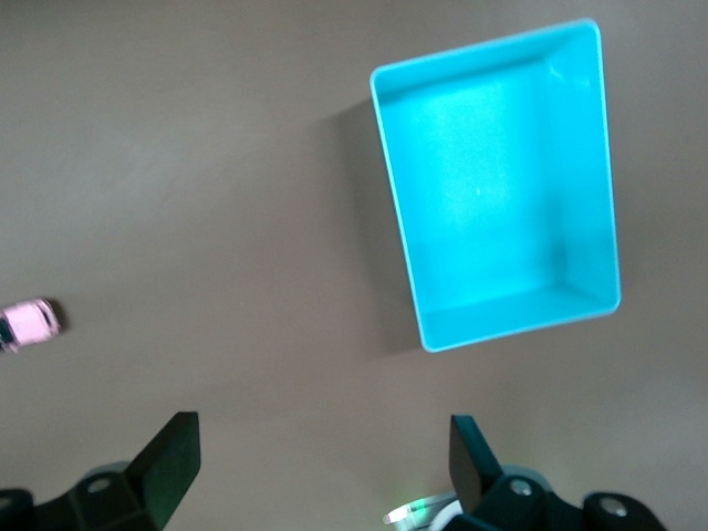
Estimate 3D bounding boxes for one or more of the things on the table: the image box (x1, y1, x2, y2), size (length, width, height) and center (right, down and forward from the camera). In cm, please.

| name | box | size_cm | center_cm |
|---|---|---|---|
| blue plastic bin | [371, 20, 621, 352] | [33.1, 23.8, 9.4] | [17.2, -8.6, 52.5] |

